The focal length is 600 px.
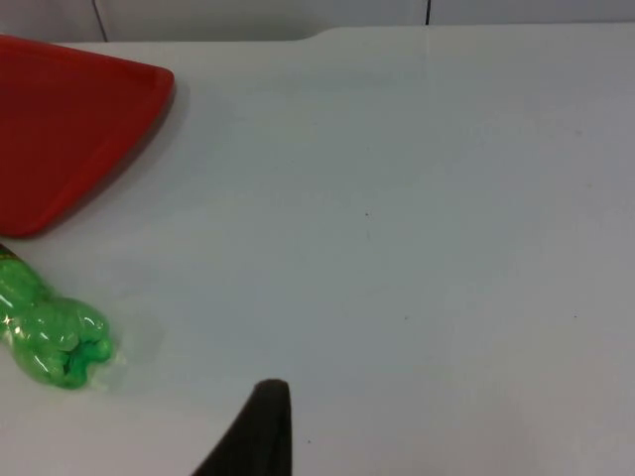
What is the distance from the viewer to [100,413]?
421mm

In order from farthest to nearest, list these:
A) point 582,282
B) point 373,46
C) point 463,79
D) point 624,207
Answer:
point 373,46, point 463,79, point 624,207, point 582,282

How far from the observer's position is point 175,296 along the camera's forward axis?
18.96 inches

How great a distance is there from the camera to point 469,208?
52.8 centimetres

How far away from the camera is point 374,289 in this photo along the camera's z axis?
477mm

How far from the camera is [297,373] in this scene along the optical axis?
432 millimetres

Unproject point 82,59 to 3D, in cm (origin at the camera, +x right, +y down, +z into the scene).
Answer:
(-25.9, -21.7, 67.8)

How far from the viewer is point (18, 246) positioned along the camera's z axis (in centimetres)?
52.4

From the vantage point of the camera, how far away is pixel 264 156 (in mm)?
585

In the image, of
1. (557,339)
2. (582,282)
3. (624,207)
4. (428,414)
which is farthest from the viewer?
(624,207)

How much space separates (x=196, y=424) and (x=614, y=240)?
0.358m

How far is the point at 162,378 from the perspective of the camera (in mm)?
435

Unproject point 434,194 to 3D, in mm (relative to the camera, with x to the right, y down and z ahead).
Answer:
(105, -54, 540)

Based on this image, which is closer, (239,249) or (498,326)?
(498,326)

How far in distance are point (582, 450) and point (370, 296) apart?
178 mm

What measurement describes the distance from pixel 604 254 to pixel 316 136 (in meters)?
0.283

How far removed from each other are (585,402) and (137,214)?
0.390 metres

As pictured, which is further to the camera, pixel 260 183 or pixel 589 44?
pixel 589 44

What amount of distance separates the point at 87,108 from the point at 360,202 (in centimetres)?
31.3

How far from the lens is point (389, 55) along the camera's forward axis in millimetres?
685

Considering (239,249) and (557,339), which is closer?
(557,339)

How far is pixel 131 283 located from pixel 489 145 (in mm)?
351

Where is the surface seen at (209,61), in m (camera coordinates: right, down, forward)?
(-0.121, -0.221, 0.693)
